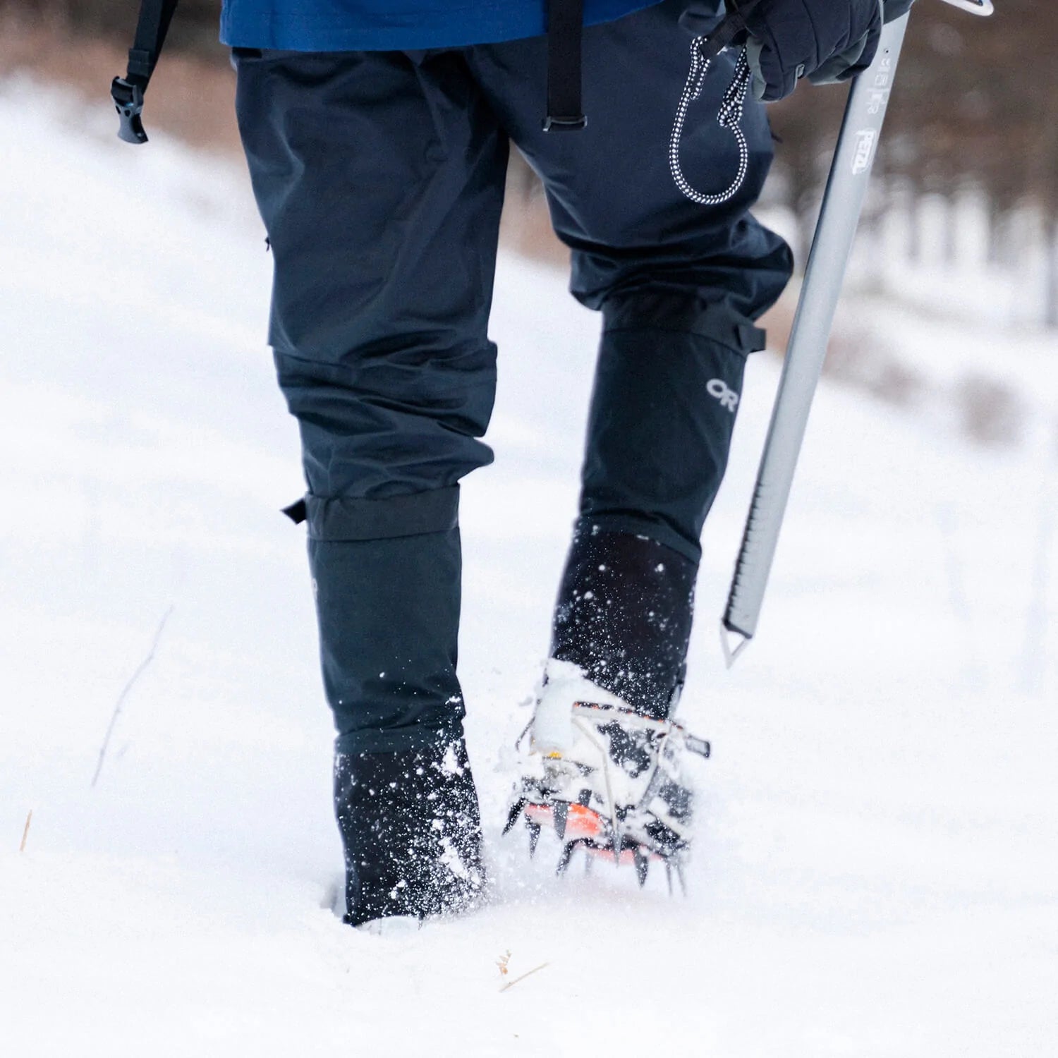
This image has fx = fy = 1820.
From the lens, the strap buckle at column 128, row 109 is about 1.55 m away.
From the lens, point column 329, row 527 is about 1.47 m away.
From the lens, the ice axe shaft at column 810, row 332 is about 1.64 m away.
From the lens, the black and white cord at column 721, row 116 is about 1.51 m away.
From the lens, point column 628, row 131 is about 1.48 m away.
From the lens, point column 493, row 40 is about 1.40 m away.
